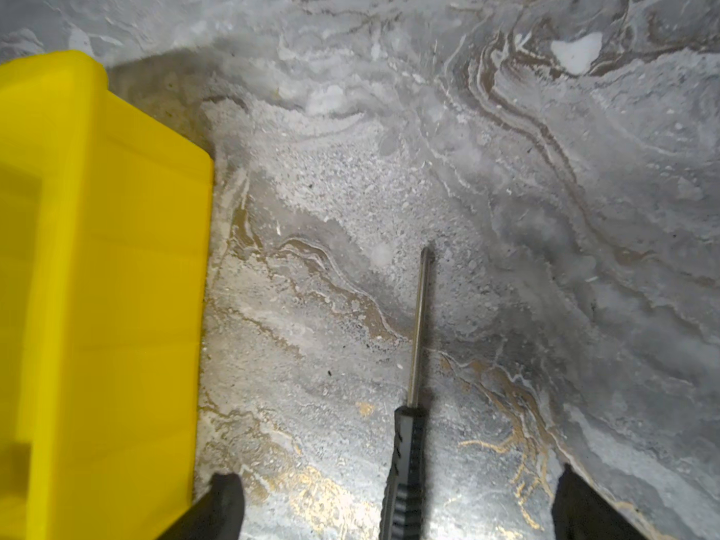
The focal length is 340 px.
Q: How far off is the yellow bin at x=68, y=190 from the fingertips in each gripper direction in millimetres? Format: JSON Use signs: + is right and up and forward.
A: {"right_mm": -145, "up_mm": 63, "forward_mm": 87}
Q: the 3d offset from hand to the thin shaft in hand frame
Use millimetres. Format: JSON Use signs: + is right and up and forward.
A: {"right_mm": 8, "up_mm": 33, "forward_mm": 100}
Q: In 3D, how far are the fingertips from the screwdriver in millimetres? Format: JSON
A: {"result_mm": 63}
